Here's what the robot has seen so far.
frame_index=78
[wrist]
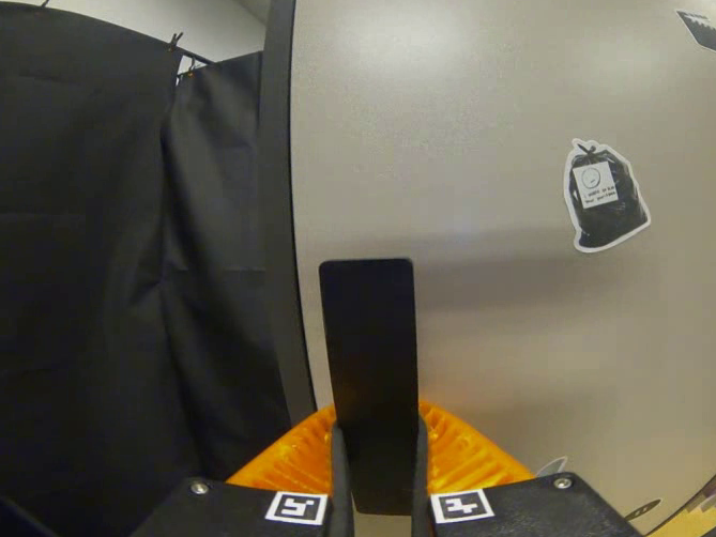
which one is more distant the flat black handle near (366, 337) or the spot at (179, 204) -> the spot at (179, 204)
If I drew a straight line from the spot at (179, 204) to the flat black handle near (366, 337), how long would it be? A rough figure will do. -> 927 millimeters
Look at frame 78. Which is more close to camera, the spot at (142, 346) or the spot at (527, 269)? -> the spot at (527, 269)
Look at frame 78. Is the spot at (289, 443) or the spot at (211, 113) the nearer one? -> the spot at (289, 443)
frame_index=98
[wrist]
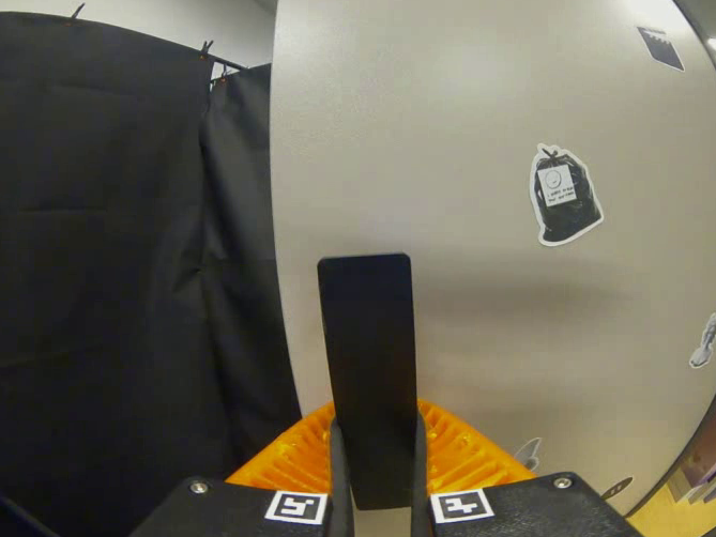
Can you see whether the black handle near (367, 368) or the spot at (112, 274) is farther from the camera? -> the spot at (112, 274)
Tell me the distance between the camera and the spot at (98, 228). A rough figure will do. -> 750 millimeters
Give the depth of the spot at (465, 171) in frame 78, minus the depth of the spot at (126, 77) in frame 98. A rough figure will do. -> -612 millimeters
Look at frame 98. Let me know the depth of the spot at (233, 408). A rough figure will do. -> 999 millimeters
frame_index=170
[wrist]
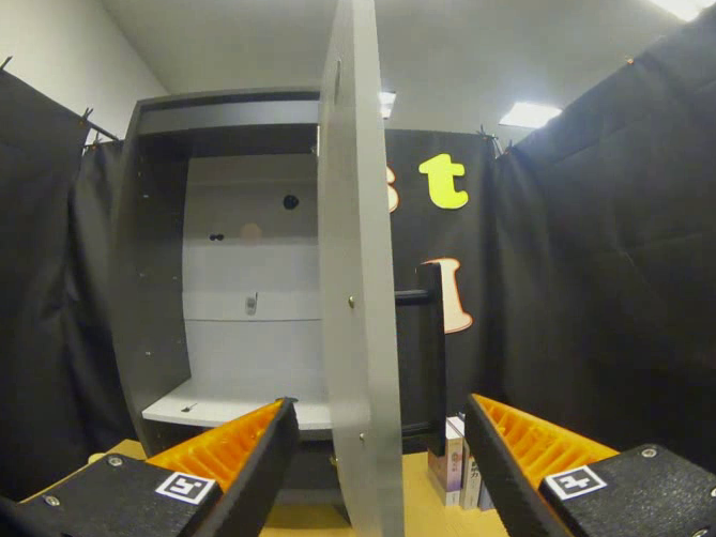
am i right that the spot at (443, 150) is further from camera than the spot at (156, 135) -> yes
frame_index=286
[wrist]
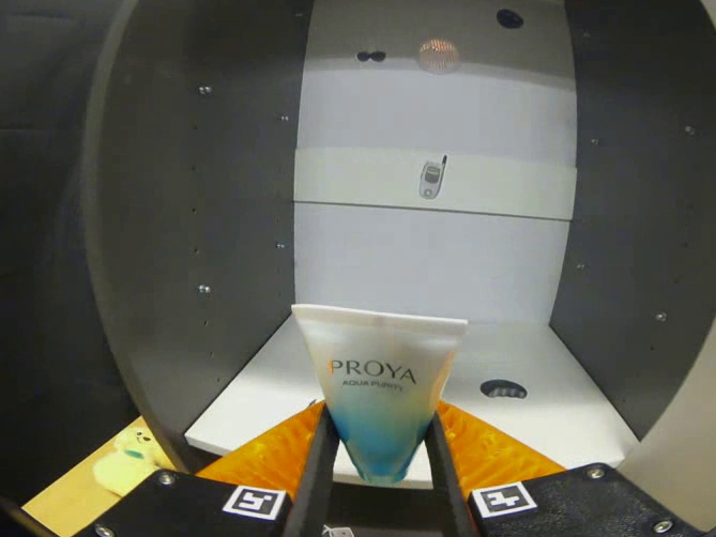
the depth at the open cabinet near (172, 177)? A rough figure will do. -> 204 millimeters
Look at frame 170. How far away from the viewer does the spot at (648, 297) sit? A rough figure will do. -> 589 millimeters
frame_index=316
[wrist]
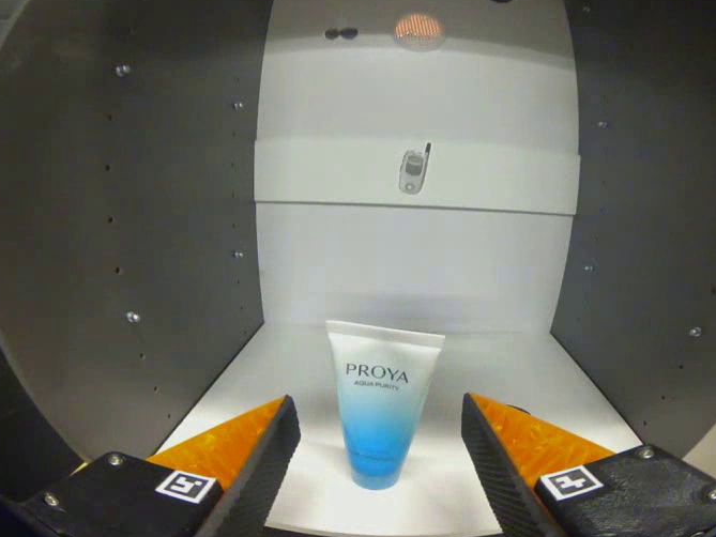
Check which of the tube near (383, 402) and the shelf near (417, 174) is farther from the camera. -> the shelf
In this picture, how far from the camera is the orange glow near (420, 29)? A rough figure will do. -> 288 millimeters
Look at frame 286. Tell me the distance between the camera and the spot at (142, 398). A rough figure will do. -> 183 millimeters
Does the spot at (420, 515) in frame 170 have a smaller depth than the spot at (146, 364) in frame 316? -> no
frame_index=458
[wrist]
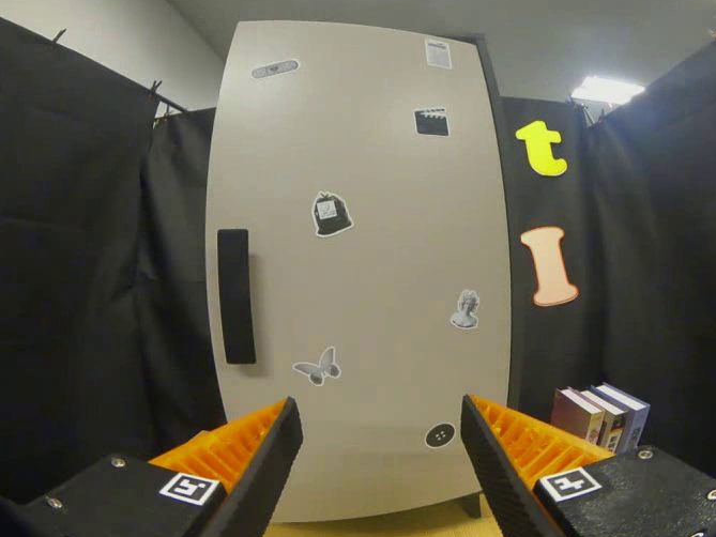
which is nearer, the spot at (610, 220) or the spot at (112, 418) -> the spot at (112, 418)
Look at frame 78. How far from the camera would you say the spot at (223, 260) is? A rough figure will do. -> 831 millimeters
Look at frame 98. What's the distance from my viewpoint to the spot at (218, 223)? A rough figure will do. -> 990 millimeters
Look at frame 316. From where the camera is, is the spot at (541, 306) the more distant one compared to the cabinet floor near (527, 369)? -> yes
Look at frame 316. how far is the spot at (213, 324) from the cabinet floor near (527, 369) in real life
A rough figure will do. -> 296 millimeters
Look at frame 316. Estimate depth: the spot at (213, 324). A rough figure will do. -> 294 millimeters
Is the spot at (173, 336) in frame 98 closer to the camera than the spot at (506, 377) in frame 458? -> no
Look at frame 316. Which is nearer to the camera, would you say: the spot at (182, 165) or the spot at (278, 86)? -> the spot at (182, 165)
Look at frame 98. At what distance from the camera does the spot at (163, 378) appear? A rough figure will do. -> 861 millimeters
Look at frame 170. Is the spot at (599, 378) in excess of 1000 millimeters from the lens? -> no
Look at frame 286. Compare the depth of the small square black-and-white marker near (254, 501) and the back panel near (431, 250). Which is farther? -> the back panel
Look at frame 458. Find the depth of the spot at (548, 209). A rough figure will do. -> 975 millimeters
